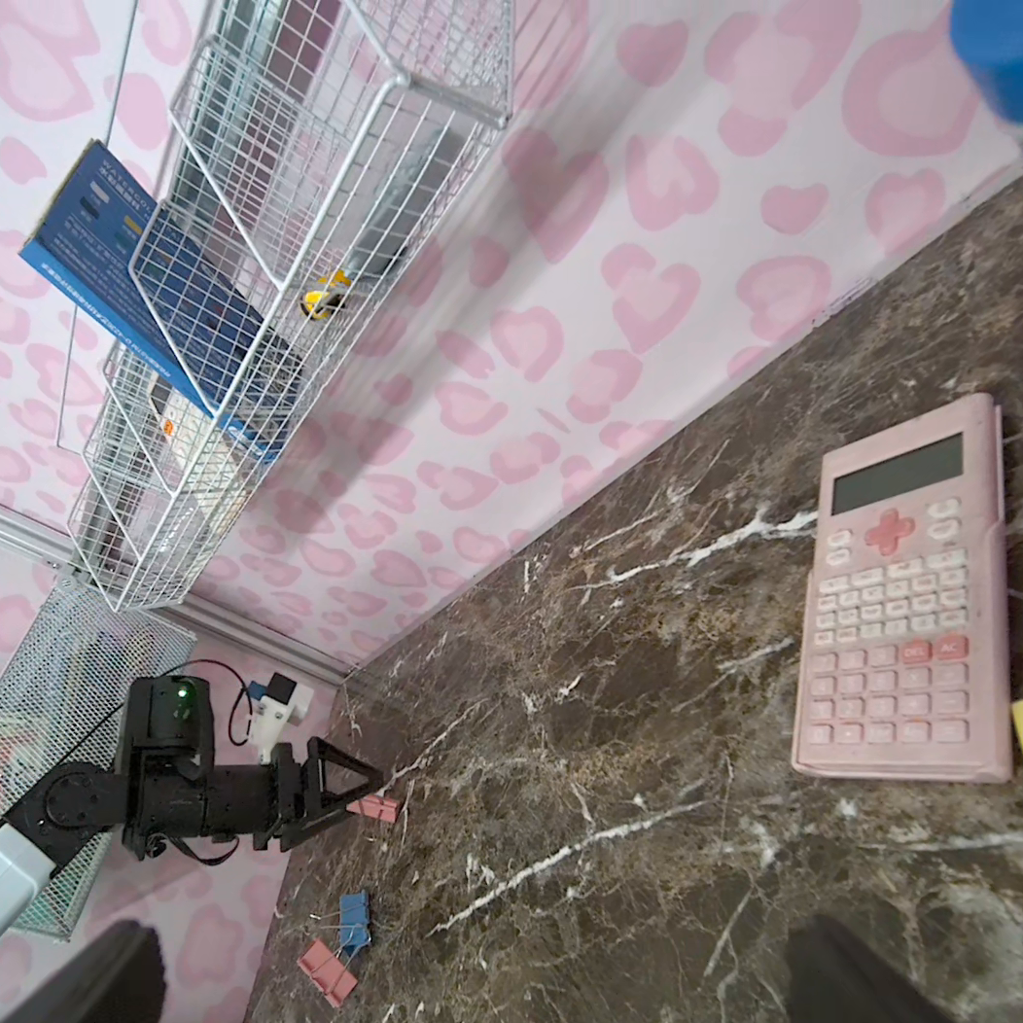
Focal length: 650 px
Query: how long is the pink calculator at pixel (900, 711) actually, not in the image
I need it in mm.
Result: 162 mm
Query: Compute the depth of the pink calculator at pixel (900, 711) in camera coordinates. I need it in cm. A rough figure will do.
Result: 27 cm
